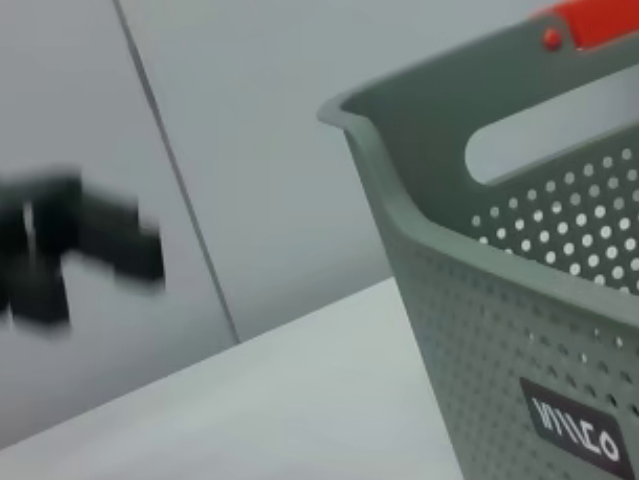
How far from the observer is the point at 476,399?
0.48 metres

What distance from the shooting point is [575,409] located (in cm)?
39.2

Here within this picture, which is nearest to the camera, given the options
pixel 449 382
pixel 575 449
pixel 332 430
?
pixel 575 449

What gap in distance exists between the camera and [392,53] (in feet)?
2.96

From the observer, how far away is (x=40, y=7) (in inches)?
31.96

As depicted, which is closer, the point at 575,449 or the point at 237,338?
the point at 575,449

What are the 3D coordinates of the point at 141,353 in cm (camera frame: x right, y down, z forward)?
(-12.4, 7.9, 88.3)

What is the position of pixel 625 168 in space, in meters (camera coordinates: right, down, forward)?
(0.142, -0.033, 0.594)

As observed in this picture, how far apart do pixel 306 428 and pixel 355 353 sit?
91 mm

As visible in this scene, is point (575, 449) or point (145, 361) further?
point (145, 361)

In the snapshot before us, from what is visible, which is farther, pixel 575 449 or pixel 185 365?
pixel 185 365

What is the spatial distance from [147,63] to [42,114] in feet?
0.25

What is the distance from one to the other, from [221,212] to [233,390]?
14.8 cm

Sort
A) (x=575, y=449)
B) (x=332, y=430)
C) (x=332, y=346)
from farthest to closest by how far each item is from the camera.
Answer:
(x=332, y=346) → (x=332, y=430) → (x=575, y=449)

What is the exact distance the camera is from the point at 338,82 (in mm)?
892

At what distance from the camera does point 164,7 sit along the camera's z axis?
83.9 cm

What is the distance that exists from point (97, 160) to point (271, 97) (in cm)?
12.8

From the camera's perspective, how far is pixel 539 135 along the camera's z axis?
0.94 m

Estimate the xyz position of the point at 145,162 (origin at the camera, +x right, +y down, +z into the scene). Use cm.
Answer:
(-11.8, -5.3, 85.8)

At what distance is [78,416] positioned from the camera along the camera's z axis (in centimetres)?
83.3

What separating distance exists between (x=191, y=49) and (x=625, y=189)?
0.36m

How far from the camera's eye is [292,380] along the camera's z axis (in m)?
0.78

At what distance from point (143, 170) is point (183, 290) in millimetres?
90
